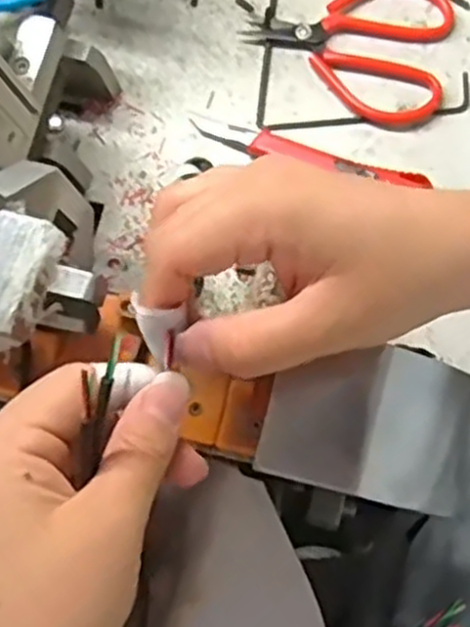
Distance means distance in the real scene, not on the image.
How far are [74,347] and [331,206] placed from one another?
0.454ft

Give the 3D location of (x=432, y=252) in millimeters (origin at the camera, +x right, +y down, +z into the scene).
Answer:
(66, -20, 254)

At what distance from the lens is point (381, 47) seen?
48.0 centimetres

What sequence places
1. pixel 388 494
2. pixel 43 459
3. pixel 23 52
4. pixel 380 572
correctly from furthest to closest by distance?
pixel 380 572, pixel 23 52, pixel 388 494, pixel 43 459

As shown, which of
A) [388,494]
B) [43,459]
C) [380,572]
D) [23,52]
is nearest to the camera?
[43,459]

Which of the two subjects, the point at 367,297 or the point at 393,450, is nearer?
the point at 367,297

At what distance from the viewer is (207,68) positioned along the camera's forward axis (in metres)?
0.49

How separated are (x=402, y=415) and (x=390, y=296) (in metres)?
0.07

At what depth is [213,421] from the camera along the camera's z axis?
0.32 meters

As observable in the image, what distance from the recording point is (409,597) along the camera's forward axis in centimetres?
40.1

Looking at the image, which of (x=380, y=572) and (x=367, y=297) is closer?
(x=367, y=297)

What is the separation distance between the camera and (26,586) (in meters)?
0.22

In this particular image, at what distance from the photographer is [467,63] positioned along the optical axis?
0.47 meters

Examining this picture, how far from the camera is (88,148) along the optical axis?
0.49m

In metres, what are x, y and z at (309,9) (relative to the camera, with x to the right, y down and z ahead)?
(0.048, -0.195, 0.495)

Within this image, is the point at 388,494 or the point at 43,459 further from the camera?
the point at 388,494

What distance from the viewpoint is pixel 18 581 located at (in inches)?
8.60

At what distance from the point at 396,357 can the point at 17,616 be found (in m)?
0.17

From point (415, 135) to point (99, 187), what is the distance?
0.644 feet

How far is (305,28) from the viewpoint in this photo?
1.580 ft

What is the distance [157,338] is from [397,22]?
0.32 meters

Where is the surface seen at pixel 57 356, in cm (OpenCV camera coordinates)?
(-7.2, 1.8, 33.0)

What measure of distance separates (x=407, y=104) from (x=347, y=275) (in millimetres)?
264
